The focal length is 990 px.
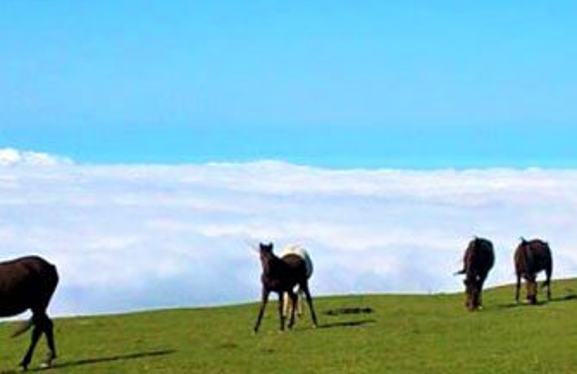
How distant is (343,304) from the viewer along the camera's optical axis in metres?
41.6

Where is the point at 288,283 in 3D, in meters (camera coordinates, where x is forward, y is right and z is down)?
(31.96, -0.01, 3.15)

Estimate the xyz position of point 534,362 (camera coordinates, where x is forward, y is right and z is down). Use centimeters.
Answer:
(2373, 587, 421)

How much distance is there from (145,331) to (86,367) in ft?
28.4

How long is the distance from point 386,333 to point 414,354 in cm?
418

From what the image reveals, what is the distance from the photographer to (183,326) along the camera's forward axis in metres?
34.9

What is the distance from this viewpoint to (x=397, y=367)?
78.3ft

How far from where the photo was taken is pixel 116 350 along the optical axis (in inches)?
1153

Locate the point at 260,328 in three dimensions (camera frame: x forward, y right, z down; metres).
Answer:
(33.45, -0.95, 4.83)

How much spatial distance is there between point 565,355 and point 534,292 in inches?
549

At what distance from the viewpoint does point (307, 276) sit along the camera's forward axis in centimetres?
3350

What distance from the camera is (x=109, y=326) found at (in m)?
36.1

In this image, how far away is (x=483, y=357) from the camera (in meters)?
24.9

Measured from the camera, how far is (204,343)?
1173 inches

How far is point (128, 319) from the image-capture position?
38015 mm
